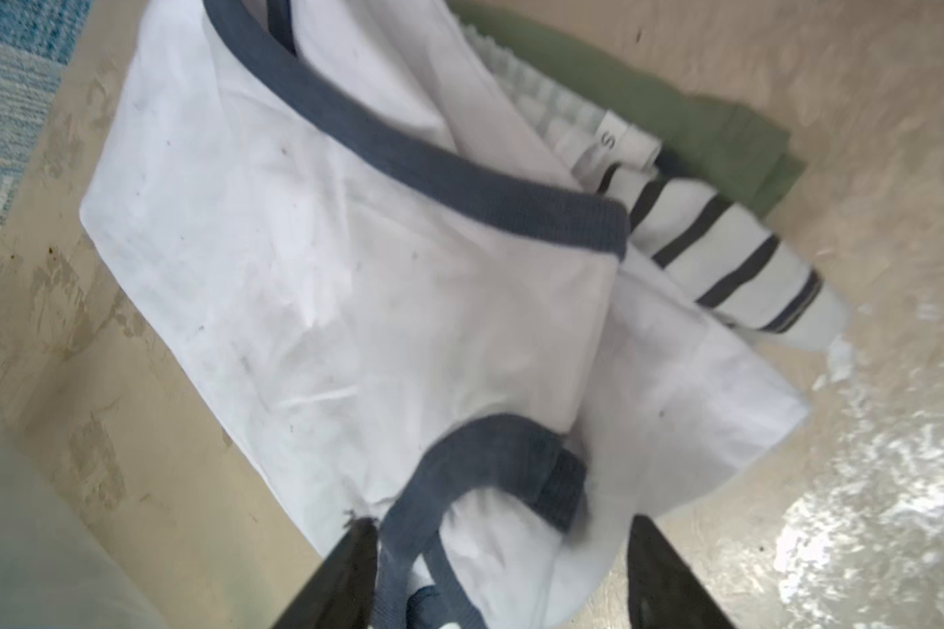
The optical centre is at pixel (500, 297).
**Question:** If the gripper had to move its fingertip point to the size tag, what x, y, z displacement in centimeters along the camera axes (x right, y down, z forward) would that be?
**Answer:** (4.2, -9.8, 5.9)

